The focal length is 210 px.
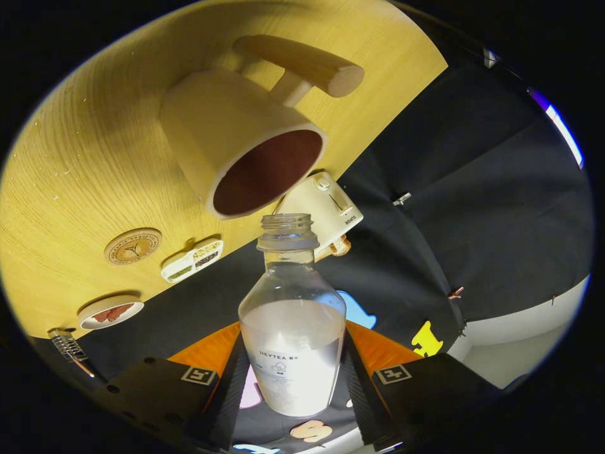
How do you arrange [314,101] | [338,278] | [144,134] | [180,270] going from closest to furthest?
[144,134] < [314,101] < [180,270] < [338,278]

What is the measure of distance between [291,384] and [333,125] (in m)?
0.428

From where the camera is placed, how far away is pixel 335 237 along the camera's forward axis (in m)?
0.433

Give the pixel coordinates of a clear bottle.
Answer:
[293, 328]

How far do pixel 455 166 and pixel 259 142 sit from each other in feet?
3.532

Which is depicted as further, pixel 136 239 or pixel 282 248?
pixel 136 239

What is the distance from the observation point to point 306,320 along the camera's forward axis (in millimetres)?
92

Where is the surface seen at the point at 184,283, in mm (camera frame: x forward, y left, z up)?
(568, 380, -206)

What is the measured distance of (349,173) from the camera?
1029 millimetres

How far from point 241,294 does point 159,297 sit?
285mm

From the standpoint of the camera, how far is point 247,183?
140 mm

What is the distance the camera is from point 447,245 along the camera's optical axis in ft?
3.215

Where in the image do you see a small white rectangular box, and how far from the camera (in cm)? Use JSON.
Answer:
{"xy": [192, 260], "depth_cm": 35.4}

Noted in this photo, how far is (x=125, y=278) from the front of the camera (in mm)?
234

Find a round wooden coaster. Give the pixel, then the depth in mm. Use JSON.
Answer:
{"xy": [132, 245], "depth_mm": 193}

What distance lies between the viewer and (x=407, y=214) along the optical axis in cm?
104.4

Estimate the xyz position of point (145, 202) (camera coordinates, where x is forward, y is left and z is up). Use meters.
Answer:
(0.172, 0.166, 0.032)

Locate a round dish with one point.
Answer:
(110, 312)

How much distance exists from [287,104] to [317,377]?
175 mm

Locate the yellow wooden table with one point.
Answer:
(79,176)

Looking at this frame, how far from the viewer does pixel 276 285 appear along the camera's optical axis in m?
0.103

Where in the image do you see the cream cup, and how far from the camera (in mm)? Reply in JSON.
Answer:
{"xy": [242, 145], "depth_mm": 77}

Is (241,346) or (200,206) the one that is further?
(200,206)
